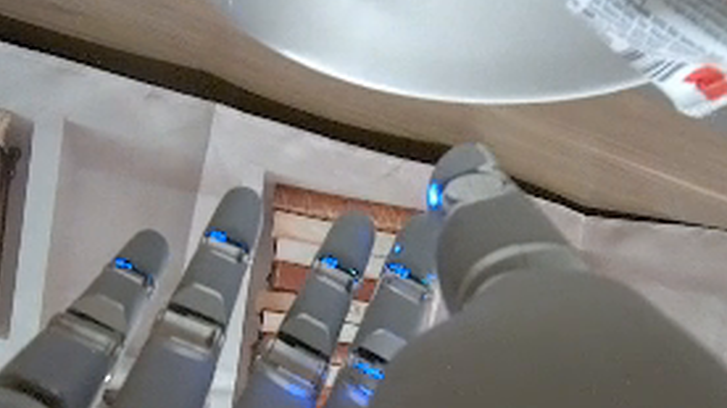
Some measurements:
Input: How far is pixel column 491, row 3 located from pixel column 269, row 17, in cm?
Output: About 6.9 cm.
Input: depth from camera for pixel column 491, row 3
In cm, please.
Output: About 20.0 cm.
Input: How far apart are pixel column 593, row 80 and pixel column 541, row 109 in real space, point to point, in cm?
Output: About 21.3 cm.
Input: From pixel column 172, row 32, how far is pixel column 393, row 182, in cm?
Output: About 20.3 cm.
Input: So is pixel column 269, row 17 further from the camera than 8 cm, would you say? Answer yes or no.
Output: Yes.
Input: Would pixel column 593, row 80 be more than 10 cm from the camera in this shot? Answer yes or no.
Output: Yes.
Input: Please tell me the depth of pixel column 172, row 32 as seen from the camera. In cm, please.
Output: About 38.0 cm.
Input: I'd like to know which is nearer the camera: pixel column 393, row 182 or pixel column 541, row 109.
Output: Pixel column 541, row 109.
